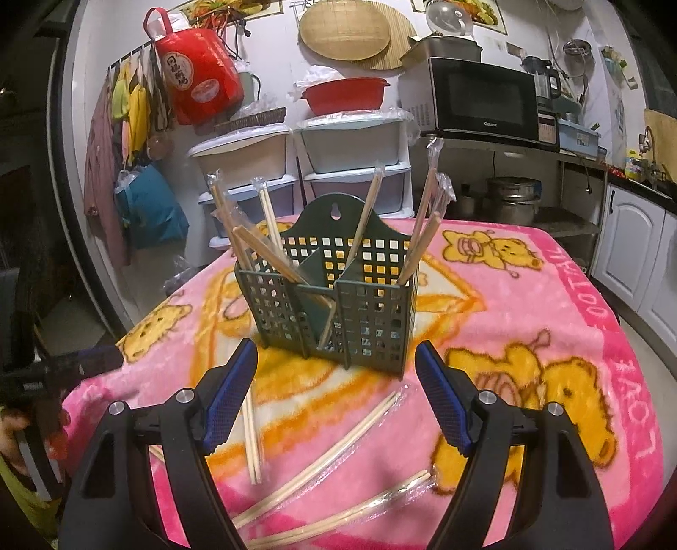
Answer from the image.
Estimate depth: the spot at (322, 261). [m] Depth: 0.292 m.
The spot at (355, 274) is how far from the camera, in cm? Looks like 25.4 cm.
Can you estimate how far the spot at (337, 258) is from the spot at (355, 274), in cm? Estimated: 4.2 cm.
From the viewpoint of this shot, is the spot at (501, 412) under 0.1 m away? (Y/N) Y
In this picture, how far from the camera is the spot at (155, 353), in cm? About 30.6 cm from the camera.
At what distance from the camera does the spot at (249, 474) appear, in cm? The spot at (249, 474) sits about 16.4 cm away.
